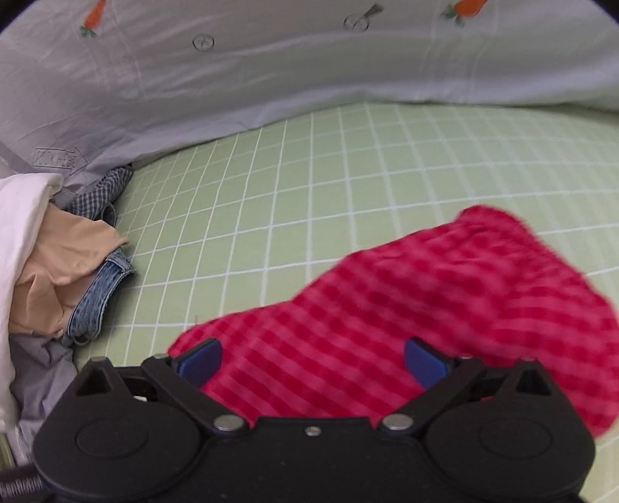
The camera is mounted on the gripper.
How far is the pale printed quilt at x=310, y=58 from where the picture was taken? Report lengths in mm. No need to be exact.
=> roughly 289 millimetres
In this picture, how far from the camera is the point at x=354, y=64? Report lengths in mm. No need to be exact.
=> roughly 293 millimetres
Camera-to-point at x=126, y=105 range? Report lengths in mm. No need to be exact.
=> roughly 331 millimetres
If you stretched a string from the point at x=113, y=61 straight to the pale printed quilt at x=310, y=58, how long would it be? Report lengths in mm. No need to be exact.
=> roughly 279 millimetres
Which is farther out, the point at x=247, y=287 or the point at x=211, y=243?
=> the point at x=211, y=243
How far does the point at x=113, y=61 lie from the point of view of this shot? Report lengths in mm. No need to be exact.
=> roughly 254 millimetres
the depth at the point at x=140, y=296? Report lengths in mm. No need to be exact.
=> roughly 276 millimetres
